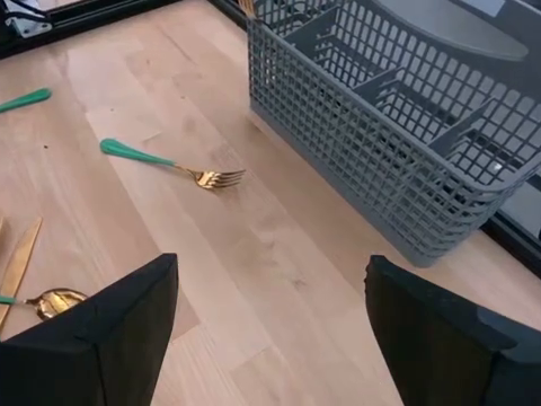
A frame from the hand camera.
Is the spoon located at 56,299 farther from the gripper's fingertips than 18 cm, taking the shortest straight path? Yes.
Is the fork located at 211,179 on the left-hand side of the gripper? Yes.
Is the gripper's fingertip position short of the fork located at 211,179 after moving 20 cm forward? Yes.
Compared to the spoon located at 56,299, which way vertically is the fork located at 211,179 in the image, down or up? Up.
